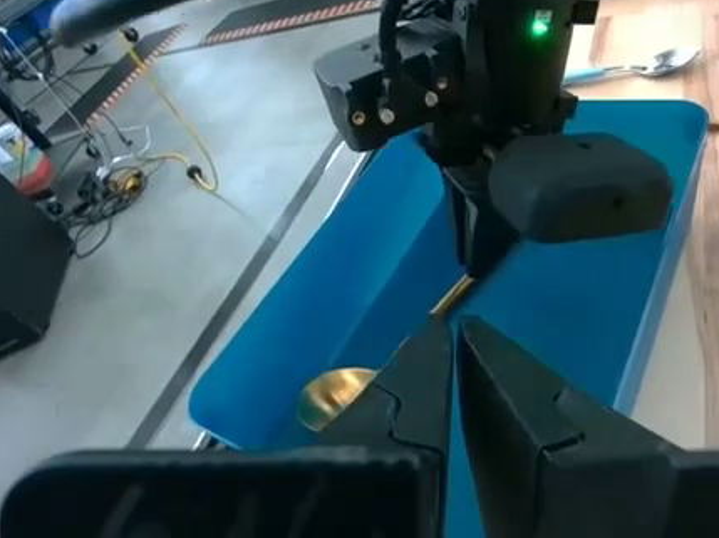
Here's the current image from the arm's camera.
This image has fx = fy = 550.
| claw alignment to the spoon seen at (669, 61) | right 19.3 cm; up 4.4 cm |
| the blue bin seen at (572, 297) lateral side vs the fingertips | right |
| gripper advance to level with the spoon seen at (669, 61) | 34.1 cm |
| the blue bin seen at (572, 297) axial distance ahead of gripper | 18.1 cm |
